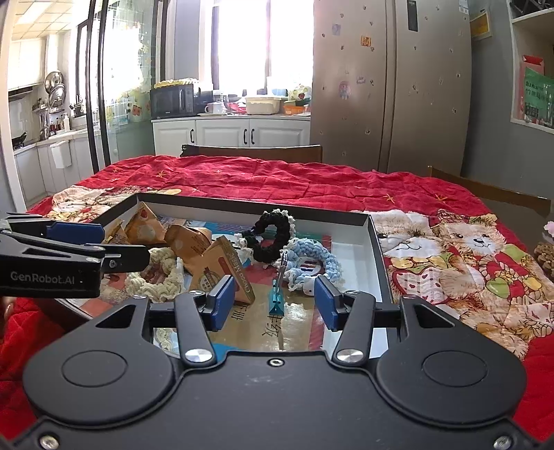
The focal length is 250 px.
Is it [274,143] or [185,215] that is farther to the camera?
[274,143]

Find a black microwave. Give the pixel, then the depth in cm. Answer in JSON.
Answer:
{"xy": [172, 101], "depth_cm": 183.6}

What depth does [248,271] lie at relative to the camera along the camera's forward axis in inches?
9.59

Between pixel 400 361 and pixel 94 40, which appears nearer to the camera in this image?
pixel 400 361

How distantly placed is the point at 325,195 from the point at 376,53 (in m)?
1.107

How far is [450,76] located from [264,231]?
141.6 cm

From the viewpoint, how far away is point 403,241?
302 millimetres

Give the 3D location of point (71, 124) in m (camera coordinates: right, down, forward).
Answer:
(-2.836, -1.297, 2.580)

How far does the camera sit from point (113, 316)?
0.068 meters

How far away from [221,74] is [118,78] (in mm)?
950

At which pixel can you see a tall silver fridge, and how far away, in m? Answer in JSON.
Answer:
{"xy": [391, 87], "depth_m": 1.121}

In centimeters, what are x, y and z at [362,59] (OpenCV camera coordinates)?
(45.1, -82.1, 109.6)

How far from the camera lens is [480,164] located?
1.046m

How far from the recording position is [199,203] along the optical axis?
32.2 cm

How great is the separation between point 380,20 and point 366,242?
1.340 m

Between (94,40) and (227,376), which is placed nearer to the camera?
(227,376)

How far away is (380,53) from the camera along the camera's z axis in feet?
3.462

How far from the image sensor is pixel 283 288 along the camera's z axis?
0.222 m

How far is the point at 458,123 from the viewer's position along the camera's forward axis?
1.087 metres
